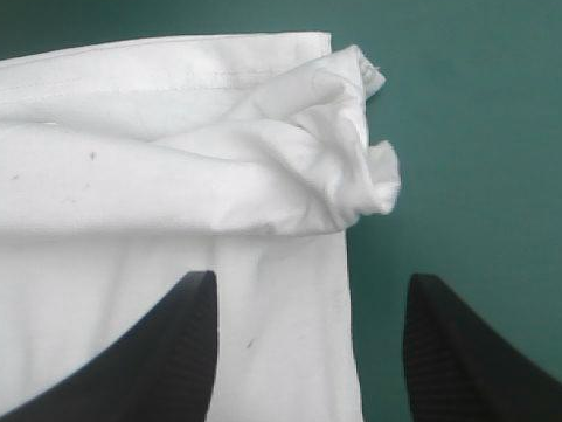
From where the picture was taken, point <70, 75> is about 23.9 centimetres away.
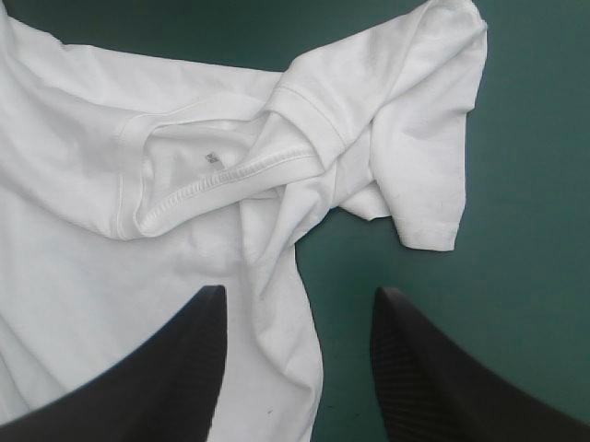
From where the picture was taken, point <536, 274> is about 32.3 centimetres away.
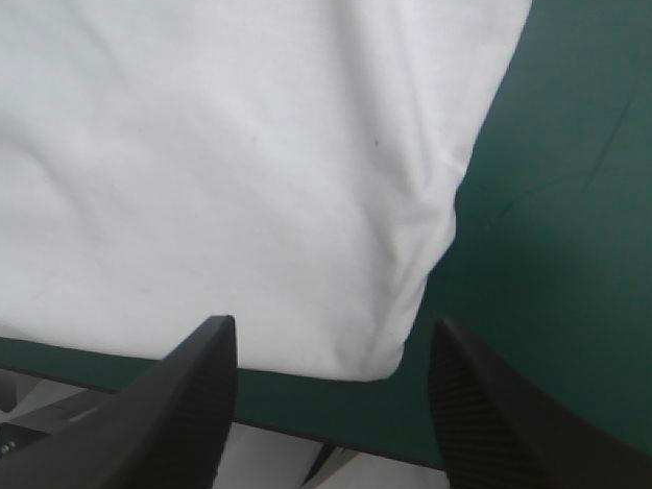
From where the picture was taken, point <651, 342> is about 18.2 centimetres away.
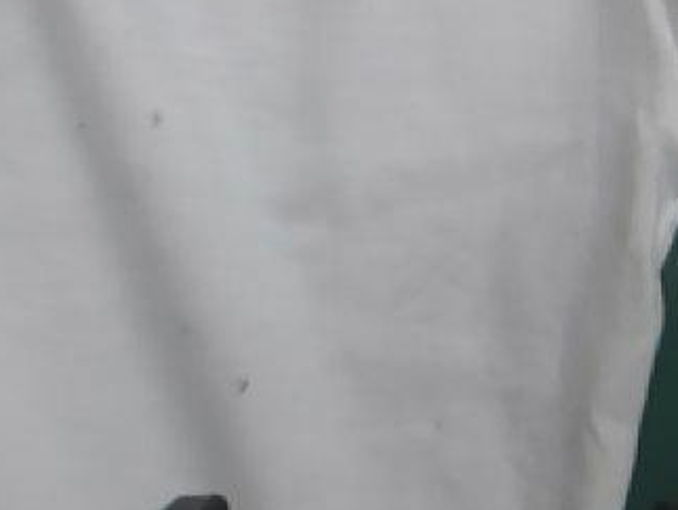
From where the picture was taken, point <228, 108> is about 20.9 centimetres away.
